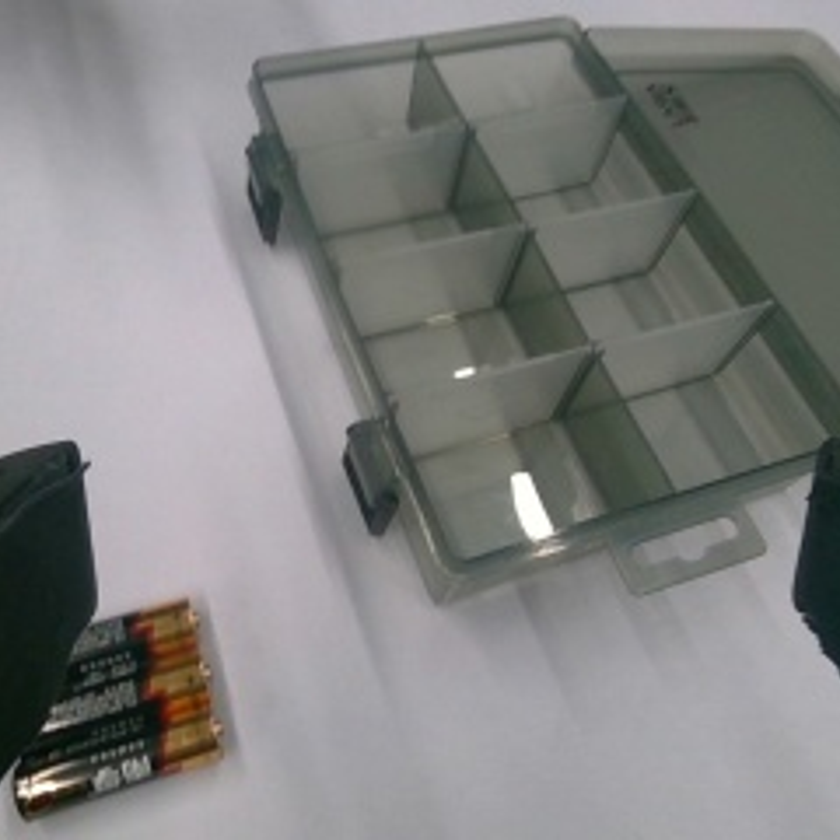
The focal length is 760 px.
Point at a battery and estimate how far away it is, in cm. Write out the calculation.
Position in the image: (106, 768)
Edge pixels: (17, 795), (217, 733)
Apparent size = √((217 − 17)² + (795 − 733)²) = 209 px
Real size ≈ 4.8 cm
Depth = focal length × real size ÷ apparent size = 760 × 4.8 ÷ 209 = 17.5 cm
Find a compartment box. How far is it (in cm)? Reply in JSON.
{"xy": [663, 274], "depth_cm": 28.8}
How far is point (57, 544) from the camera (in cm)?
8.2
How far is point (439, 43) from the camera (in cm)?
28.6
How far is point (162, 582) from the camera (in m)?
0.220
